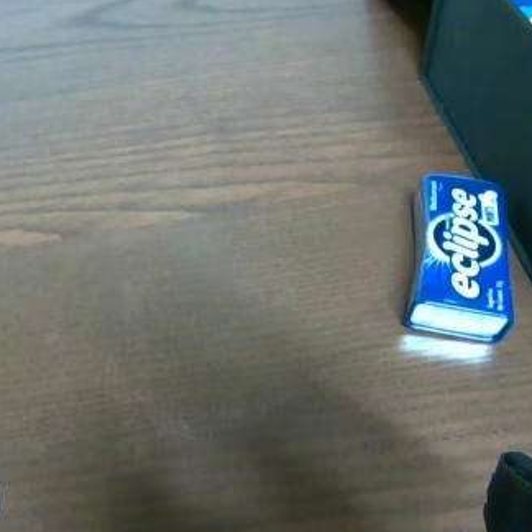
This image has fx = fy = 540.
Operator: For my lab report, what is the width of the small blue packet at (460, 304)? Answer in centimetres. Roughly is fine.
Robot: 4 centimetres
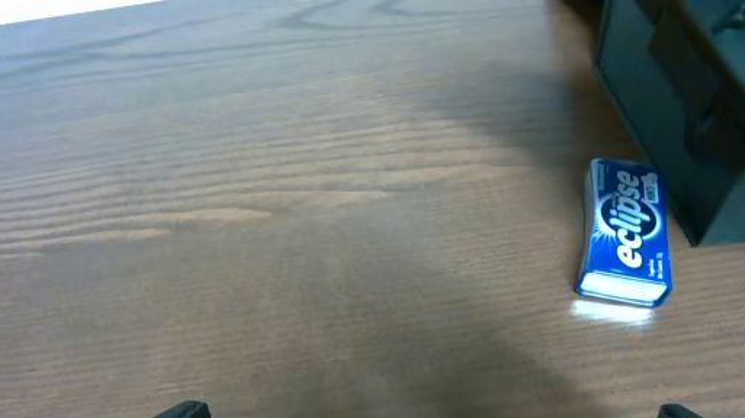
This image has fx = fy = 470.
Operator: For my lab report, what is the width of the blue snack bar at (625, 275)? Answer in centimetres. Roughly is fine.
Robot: 4 centimetres
